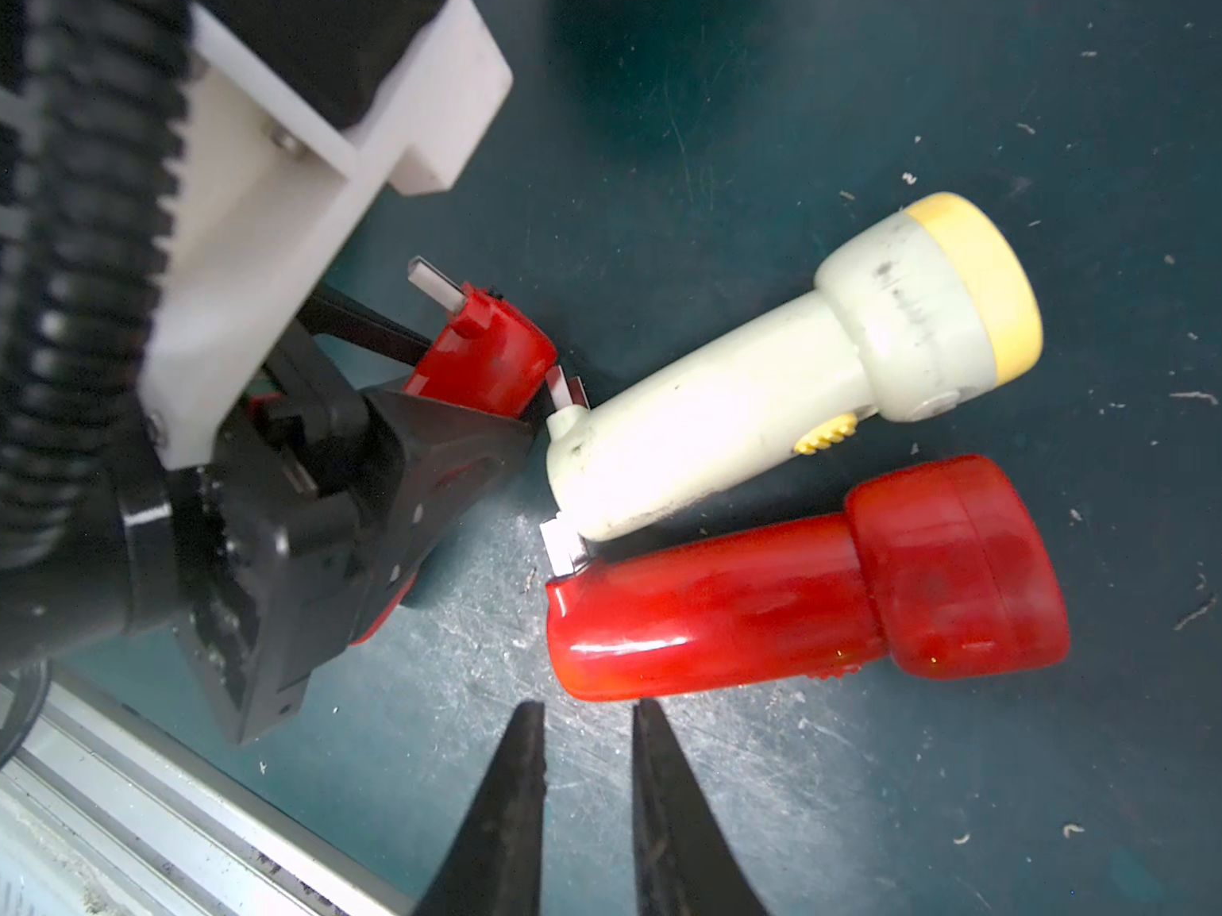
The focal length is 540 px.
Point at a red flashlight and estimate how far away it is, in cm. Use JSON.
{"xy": [918, 580], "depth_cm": 11.7}
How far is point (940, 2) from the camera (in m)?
0.159
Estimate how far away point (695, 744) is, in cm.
17.1
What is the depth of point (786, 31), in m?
0.174
